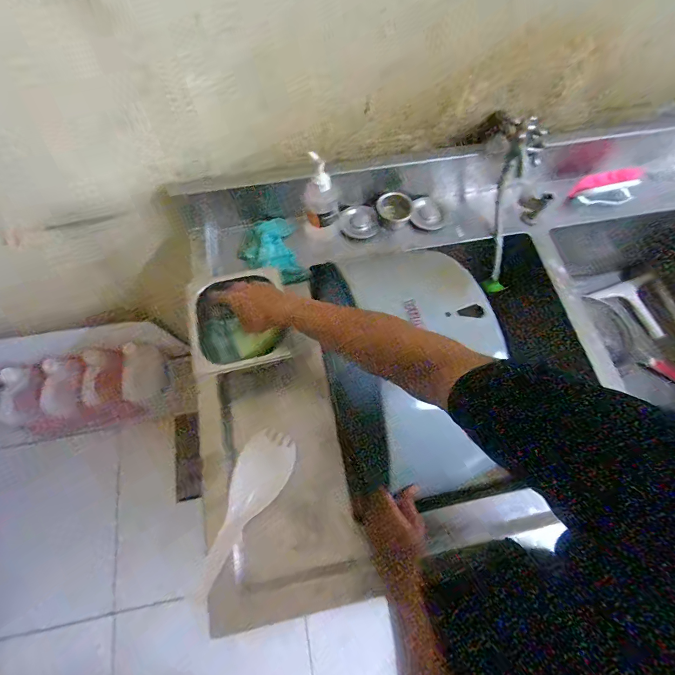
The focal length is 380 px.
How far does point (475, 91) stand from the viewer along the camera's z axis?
710 millimetres

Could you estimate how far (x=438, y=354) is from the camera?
16.20 inches

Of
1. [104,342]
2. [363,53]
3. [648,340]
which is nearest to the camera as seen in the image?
[363,53]

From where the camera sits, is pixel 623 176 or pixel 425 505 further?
pixel 623 176

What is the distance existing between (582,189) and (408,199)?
428 millimetres

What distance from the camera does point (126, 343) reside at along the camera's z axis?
1308 mm

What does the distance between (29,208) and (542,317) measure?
3.960 ft

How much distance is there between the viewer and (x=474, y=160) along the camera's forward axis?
0.801 meters

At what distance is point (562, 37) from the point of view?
0.694 metres

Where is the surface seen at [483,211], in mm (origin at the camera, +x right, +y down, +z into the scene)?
(331, -287, 861)

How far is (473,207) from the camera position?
0.876m

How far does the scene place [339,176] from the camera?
788 millimetres

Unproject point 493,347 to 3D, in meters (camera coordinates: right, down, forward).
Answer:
(0.240, 0.016, 0.588)

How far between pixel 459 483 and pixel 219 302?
45.6 centimetres

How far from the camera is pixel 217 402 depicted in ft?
2.211

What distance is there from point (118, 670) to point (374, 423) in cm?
124.1

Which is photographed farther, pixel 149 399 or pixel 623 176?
pixel 149 399

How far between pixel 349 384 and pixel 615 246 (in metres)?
0.922

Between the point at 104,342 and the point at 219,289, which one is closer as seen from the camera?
the point at 219,289

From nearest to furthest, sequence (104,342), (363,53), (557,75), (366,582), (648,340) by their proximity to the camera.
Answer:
1. (366,582)
2. (363,53)
3. (557,75)
4. (648,340)
5. (104,342)

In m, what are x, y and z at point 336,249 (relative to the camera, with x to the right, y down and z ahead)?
(-0.001, -0.195, 0.853)

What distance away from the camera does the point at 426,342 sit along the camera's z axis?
1.370 feet

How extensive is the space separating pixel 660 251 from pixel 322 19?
0.947 metres
